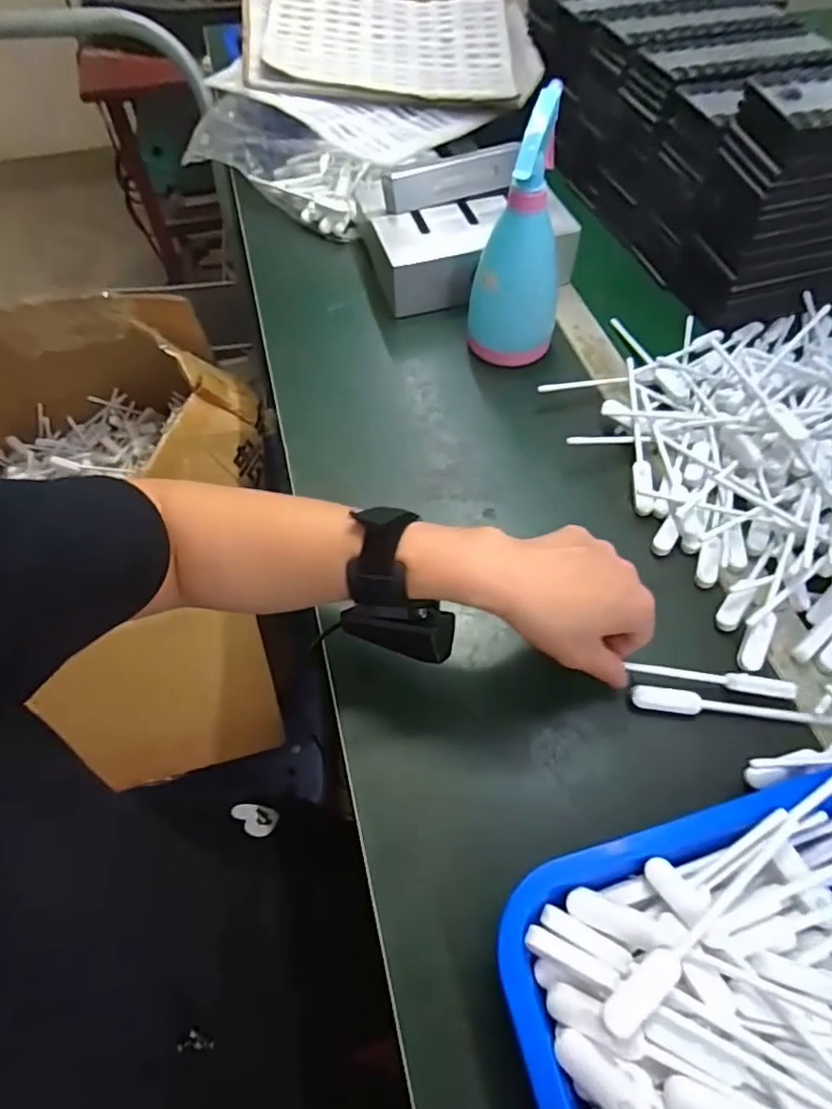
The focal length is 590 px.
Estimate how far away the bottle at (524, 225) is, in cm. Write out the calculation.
Endpoints: (544, 86), (520, 368)
True size ≈ 25.0 cm
Size in the image = √((544 − 520)² + (368 − 86)²) = 283 px
Distance from the camera = focal length × true size ÷ size in the image = 590 × 25.0 ÷ 283 = 52.1 cm
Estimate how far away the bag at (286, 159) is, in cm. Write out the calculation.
Endpoints: (194, 129), (356, 212)
True size ≈ 22.5 cm
Size in the image = √((356 − 194)² + (212 − 129)²) = 182 px
Distance from the camera = focal length × true size ÷ size in the image = 590 × 22.5 ÷ 182 = 72.9 cm
